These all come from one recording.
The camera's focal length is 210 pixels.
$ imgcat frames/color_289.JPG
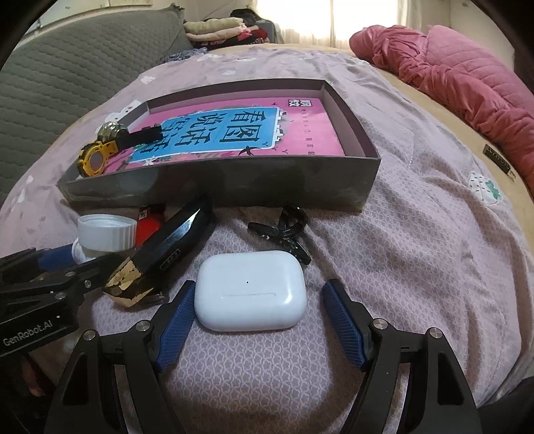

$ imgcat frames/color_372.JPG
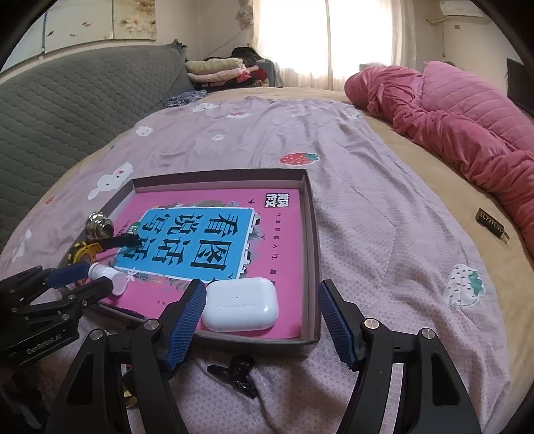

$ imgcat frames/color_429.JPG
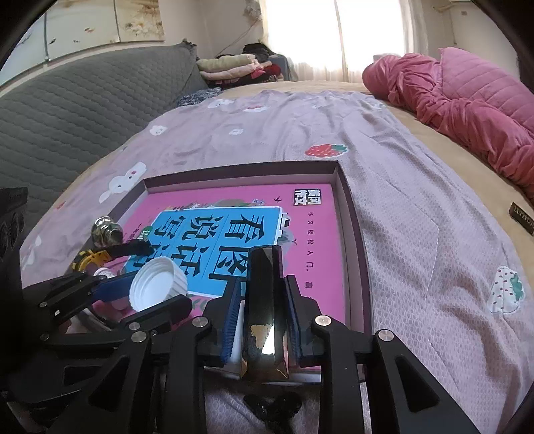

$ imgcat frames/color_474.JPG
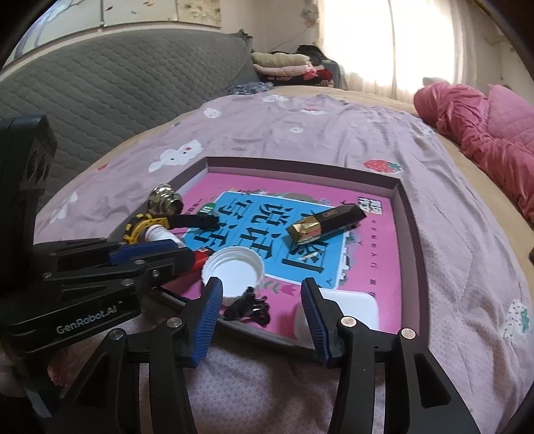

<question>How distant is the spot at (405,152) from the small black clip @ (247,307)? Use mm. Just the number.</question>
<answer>437</answer>
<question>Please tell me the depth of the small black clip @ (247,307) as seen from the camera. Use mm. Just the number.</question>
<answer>131</answer>
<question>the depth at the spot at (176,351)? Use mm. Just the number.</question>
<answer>61</answer>
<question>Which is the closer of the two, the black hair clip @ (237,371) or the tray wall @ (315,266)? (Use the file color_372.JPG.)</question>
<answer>black hair clip</answer>
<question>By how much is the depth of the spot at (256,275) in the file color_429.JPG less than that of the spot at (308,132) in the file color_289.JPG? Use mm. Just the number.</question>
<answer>64</answer>
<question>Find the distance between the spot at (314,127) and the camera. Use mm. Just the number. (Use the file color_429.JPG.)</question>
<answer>407</answer>
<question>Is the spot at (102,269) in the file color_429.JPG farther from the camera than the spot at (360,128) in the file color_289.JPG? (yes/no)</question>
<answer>yes</answer>
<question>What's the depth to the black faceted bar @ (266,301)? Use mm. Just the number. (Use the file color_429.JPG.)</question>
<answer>100</answer>
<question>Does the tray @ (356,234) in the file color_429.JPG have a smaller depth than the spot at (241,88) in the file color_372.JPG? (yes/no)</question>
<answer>yes</answer>
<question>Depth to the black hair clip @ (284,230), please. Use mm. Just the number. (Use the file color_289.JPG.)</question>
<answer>116</answer>
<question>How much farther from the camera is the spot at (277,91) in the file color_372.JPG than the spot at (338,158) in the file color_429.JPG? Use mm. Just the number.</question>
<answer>887</answer>
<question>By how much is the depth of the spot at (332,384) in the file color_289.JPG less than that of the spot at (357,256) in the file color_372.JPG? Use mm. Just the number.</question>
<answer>123</answer>
